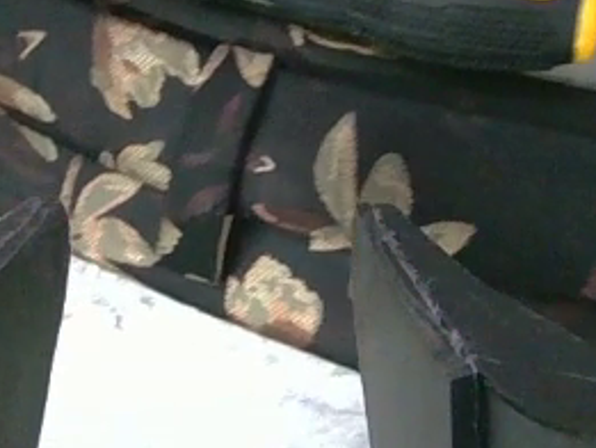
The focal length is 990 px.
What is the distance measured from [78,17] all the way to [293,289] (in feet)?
0.242

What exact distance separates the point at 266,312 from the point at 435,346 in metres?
0.122

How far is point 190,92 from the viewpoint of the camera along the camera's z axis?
20.1 centimetres

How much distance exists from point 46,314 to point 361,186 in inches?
2.97

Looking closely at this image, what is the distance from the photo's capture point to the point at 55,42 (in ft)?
0.691

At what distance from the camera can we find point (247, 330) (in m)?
0.215

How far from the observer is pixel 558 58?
0.180m

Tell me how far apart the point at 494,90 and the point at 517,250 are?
31mm

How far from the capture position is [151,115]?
0.673ft

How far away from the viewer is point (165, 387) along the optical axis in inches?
9.00

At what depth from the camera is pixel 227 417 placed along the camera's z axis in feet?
0.739

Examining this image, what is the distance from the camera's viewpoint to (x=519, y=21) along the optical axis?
176 mm

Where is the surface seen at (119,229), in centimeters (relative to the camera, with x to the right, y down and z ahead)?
(-3.9, 0.1, 21.5)

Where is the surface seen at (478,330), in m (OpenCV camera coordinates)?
(0.017, 0.010, 0.095)

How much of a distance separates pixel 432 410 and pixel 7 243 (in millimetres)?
58

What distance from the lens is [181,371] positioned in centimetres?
22.7

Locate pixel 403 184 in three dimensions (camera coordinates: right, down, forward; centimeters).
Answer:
(2.0, -0.8, 19.0)

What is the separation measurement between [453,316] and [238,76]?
0.364 feet
